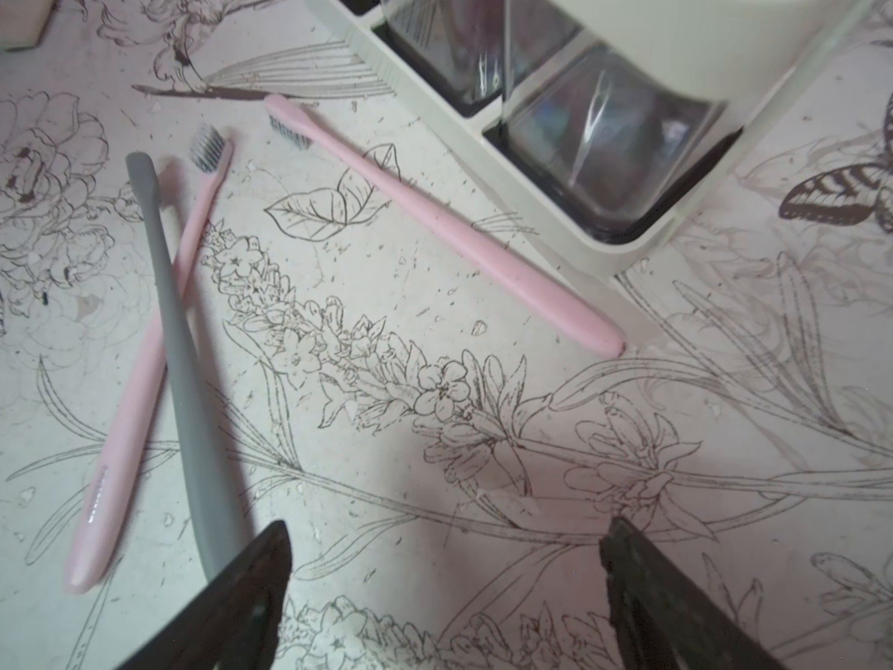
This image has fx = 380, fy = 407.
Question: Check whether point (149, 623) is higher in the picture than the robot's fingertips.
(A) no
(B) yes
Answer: (A)

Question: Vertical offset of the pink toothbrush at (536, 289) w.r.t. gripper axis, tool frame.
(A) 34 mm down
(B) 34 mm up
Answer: (B)

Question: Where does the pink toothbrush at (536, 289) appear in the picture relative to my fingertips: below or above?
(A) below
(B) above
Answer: (B)

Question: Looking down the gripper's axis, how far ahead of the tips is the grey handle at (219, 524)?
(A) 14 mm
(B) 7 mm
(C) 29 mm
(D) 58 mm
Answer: (C)

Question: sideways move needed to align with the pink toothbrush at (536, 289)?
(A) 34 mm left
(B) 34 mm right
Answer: (B)

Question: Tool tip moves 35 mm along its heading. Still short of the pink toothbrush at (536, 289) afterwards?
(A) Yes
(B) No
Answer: (A)

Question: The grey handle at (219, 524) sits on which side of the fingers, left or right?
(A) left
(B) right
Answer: (A)

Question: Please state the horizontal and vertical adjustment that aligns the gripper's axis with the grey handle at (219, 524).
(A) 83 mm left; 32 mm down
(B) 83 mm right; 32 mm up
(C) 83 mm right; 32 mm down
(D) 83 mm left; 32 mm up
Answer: (A)

